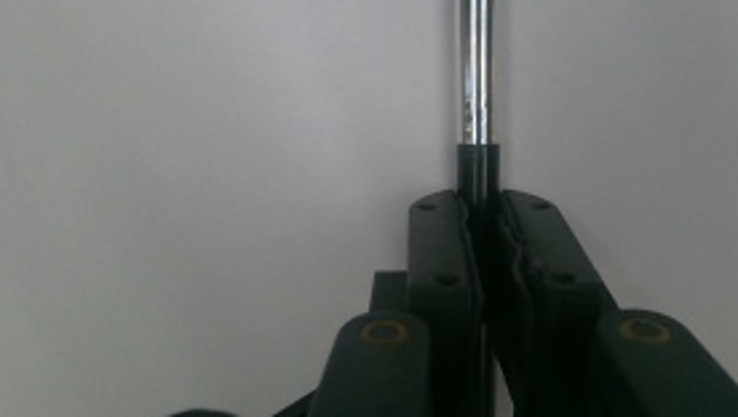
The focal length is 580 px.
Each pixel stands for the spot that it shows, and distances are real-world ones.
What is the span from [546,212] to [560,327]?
0.081 feet

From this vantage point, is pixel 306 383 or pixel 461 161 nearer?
pixel 461 161

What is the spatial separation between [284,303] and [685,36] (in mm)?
93

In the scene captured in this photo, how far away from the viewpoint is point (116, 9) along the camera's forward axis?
115mm

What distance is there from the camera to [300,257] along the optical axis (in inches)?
4.63

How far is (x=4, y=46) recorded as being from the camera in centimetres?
11.9

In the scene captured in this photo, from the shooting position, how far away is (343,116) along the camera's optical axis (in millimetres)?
112

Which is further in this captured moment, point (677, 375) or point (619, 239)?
point (619, 239)

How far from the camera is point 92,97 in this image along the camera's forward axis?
11.8cm

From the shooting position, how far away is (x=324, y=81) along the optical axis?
0.367 ft

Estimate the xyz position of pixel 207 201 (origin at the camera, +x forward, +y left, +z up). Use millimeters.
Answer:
(118, 31, 1)

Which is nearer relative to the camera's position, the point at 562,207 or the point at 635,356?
the point at 635,356

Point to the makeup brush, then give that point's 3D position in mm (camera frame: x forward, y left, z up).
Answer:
(474, 28), at (101, -19, 32)

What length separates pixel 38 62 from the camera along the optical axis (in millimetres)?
119

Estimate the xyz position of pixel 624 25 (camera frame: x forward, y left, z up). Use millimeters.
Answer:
(103, -47, 34)

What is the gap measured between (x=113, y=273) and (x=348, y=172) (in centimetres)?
5.3

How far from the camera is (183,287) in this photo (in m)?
0.122
